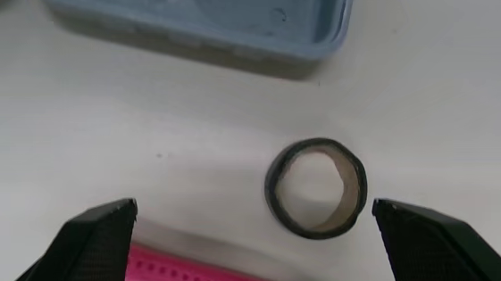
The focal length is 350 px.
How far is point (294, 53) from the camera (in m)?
0.12
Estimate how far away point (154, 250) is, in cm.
13.1
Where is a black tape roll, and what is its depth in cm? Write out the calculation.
Location: (346, 171)
Edges: (286, 226), (348, 150)
Apparent size = √((348 - 286)² + (226 - 150)²) = 98 px
Actual size ≈ 3.9 cm
Depth = focal length · actual size / apparent size = 350 · 3.9 / 98 = 13.9 cm
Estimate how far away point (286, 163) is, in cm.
13.5
